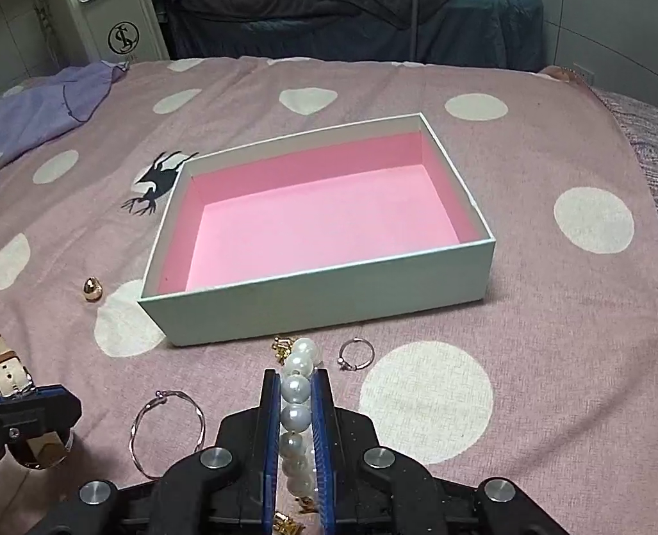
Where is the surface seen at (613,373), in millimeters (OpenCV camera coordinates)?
(157, 55, 169)

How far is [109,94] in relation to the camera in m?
0.544

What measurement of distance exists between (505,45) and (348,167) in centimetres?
80.9

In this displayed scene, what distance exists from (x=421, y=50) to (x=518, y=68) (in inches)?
12.32

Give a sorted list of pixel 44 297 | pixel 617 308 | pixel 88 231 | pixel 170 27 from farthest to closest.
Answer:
pixel 170 27, pixel 88 231, pixel 44 297, pixel 617 308

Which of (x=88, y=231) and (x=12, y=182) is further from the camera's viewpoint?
(x=12, y=182)

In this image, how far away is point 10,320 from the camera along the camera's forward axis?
0.835 ft

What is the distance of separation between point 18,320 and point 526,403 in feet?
1.215

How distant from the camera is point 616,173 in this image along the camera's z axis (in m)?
0.265

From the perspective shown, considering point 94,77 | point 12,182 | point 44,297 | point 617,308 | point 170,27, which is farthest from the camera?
point 170,27

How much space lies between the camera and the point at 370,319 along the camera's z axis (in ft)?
0.748

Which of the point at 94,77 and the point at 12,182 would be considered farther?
the point at 94,77

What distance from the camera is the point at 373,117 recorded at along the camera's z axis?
38.8cm

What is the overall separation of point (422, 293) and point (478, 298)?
38mm

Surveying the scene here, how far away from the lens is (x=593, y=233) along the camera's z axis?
0.786ft

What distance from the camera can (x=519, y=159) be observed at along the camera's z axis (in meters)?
0.307

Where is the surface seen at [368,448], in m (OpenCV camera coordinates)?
(0.009, 0.039, 0.080)

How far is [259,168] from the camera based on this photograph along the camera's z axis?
314 millimetres

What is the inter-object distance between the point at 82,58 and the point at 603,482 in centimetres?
171.0

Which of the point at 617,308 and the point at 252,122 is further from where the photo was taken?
the point at 252,122

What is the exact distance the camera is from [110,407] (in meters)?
0.207

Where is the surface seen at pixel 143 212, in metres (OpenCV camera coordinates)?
(-0.170, -0.052, 0.334)

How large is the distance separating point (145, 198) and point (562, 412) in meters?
0.373
